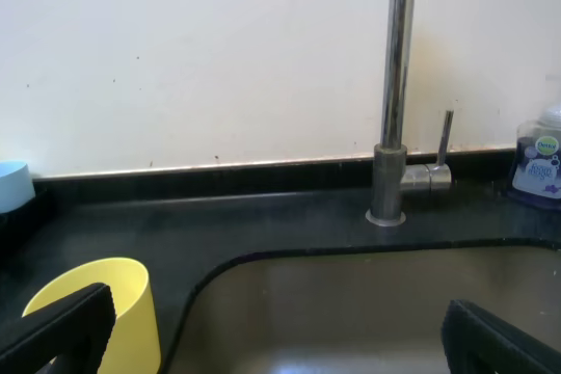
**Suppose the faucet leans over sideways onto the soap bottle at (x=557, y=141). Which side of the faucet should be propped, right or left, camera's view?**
right

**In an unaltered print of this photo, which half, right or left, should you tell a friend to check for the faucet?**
right

